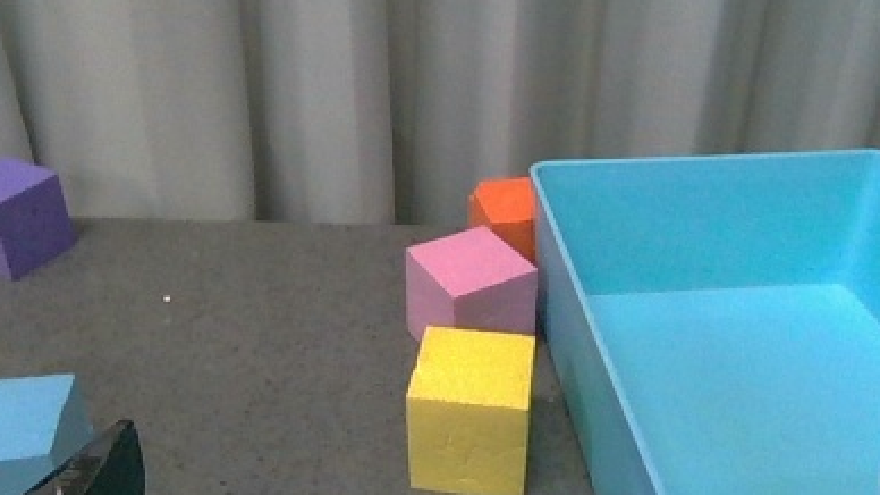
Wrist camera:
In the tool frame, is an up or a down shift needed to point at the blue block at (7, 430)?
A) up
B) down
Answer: B)
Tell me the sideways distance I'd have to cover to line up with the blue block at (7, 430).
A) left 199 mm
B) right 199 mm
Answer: A)
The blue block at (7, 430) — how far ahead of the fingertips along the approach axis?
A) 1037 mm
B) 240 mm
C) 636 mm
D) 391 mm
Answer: B)
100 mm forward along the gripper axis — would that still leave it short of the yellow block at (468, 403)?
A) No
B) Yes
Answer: B)
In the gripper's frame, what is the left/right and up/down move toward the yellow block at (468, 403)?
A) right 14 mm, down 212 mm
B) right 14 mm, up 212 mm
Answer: A)
